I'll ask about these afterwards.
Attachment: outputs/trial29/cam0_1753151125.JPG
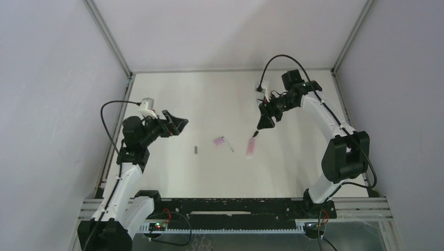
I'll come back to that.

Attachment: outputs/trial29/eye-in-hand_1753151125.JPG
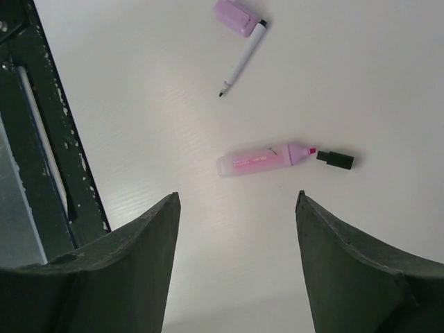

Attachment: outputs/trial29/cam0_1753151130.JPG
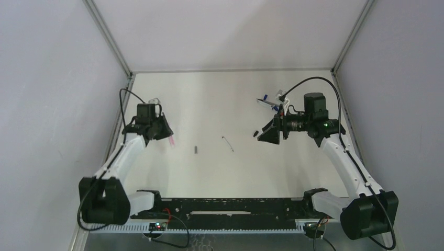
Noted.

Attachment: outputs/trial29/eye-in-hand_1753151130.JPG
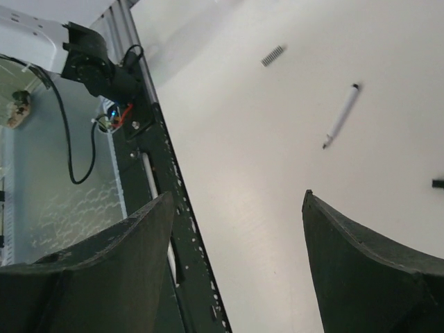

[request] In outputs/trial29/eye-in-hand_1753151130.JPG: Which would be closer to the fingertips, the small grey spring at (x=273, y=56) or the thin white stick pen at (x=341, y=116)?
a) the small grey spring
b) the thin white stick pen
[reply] b
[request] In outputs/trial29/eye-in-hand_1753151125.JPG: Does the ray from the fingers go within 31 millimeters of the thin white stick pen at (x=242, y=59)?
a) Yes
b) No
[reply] b
